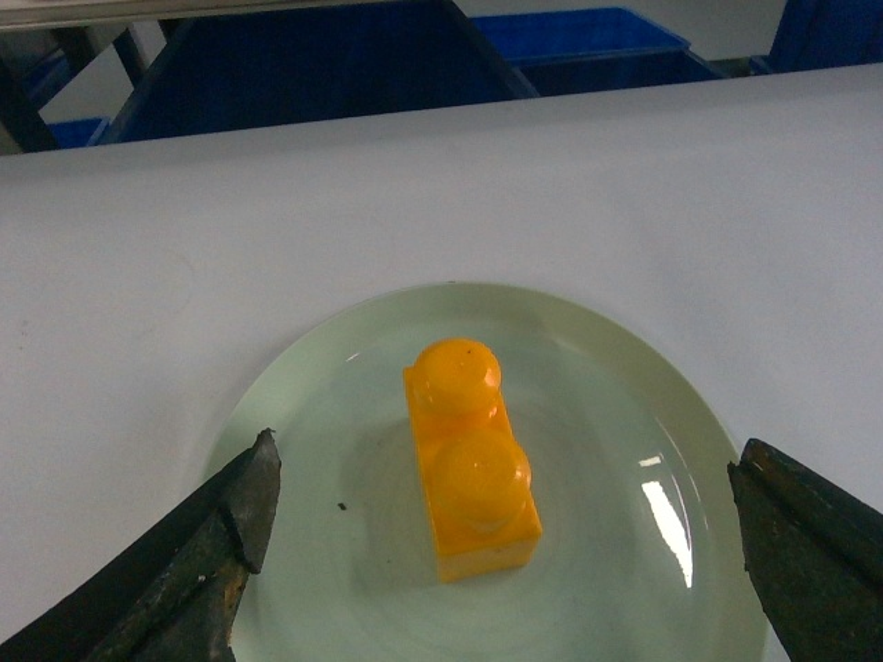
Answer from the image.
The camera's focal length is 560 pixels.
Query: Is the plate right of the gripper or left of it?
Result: Easy: right.
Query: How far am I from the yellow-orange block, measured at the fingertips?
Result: Approximately 4.9 cm.
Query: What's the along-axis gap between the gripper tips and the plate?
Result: I'd say 4.2 cm.
